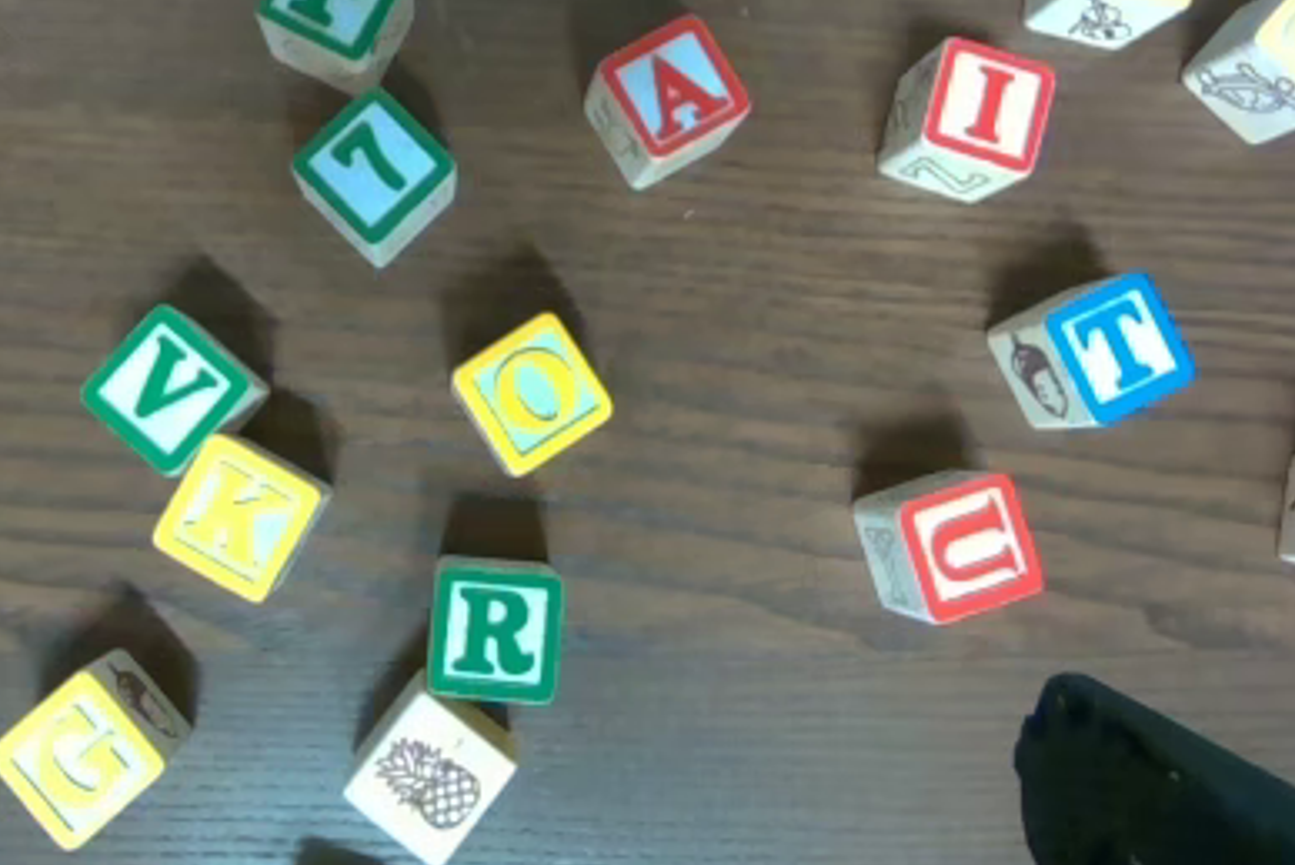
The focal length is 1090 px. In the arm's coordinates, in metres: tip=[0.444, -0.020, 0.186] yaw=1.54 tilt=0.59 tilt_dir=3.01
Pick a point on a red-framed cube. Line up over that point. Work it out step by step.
Red-framed cube: pixel (669, 105)
Going straight down, the gripper lands at: (438, 589)
Error right in the image ≈ 0.055 m
Error up in the image ≈ 0.118 m
Image right, in the arm's axes = (cos(yaw), sin(yaw)) = (cos(1.54), sin(1.54)) = (0.031, 1.000)
Image up, in the arm's axes = (-sin(yaw), cos(yaw)) = (-1.000, 0.031)
Move = error right × image right + error up × image up = 0.055 × (0.031, 1.000) + 0.118 × (-1.000, 0.031) = (-0.116, 0.059) m
Goal = tip + move = (0.444, -0.020) + (-0.116, 0.059) = (0.328, 0.039) m
Length of the move = √((-0.116)² + 0.059²) = 0.130 m
Lined up to begin with (within 0.02 m)? 0.130 ≥ 0.02, so no
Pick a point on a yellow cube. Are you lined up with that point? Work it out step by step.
Yellow cube: pixel (529, 389)
Going straight down, the gripper lands at: (438, 589)
Error right in the image ≈ 0.021 m
Error up in the image ≈ 0.047 m
Image right, in the arm's axes = (cos(yaw), sin(yaw)) = (cos(1.54), sin(1.54)) = (0.031, 1.000)
Image up, in the arm's axes = (-sin(yaw), cos(yaw)) = (-1.000, 0.031)
Move = error right × image right + error up × image up = 0.021 × (0.031, 1.000) + 0.047 × (-1.000, 0.031) = (-0.046, 0.022) m
Goal = tip + move = (0.444, -0.020) + (-0.046, 0.022) = (0.398, 0.002) m
Length of the move = √((-0.046)² + 0.022²) = 0.051 m
Lined up (within 0.02 m)? 0.051 ≥ 0.02, so no
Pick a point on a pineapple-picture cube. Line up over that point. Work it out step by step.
Pineapple-picture cube: pixel (438, 756)
Going straight down, the gripper lands at: (438, 589)
Error right in the image ≈ 0.000 m
Error up in the image ≈ -0.038 m
Image right, in the arm's axes = (cos(yaw), sin(yaw)) = (cos(1.54), sin(1.54)) = (0.031, 1.000)
Image up, in the arm's axes = (-sin(yaw), cos(yaw)) = (-1.000, 0.031)
Move = error right × image right + error up × image up = 0.000 × (0.031, 1.000) + (-0.038) × (-1.000, 0.031) = (0.038, -0.001) m
Goal = tip + move = (0.444, -0.020) + (0.038, -0.001) = (0.482, -0.021) m
Length of the move = √(0.038² + (-0.001)²) = 0.038 m
Lined up to begin with (within 0.02 m)? 0.038 ≥ 0.02, so no
